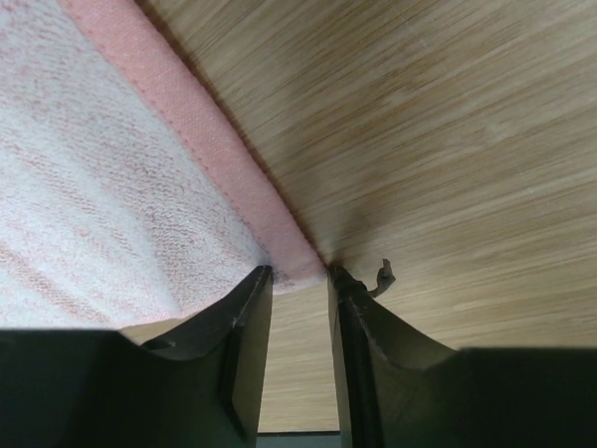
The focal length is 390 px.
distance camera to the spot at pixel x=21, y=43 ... 103 millimetres
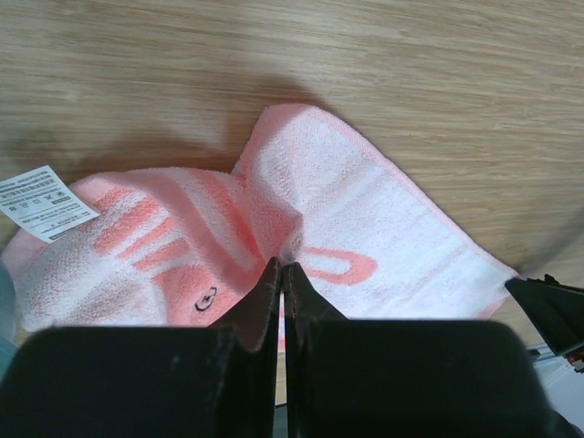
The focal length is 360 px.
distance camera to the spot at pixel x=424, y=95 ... 202 millimetres
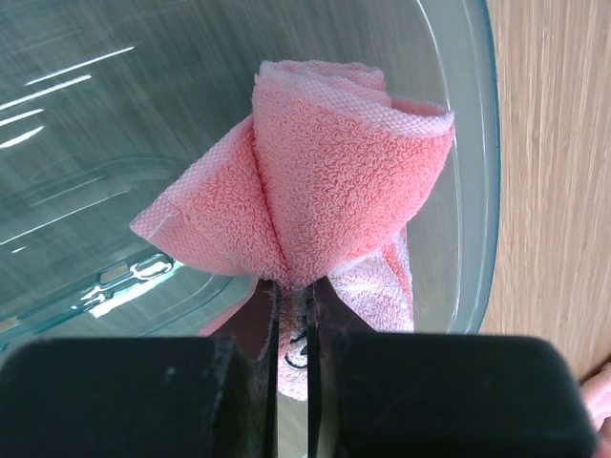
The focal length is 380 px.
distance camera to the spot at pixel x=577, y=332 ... 435 millimetres
